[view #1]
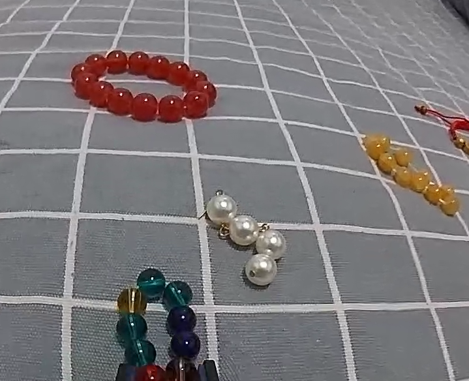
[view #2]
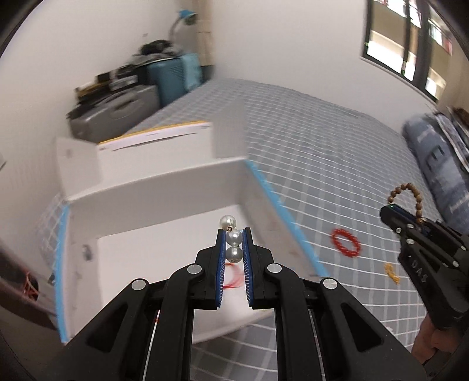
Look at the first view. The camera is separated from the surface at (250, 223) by 154 mm.
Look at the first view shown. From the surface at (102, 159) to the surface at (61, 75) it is 86 mm.
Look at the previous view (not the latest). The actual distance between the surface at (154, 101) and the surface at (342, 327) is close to 138 mm.
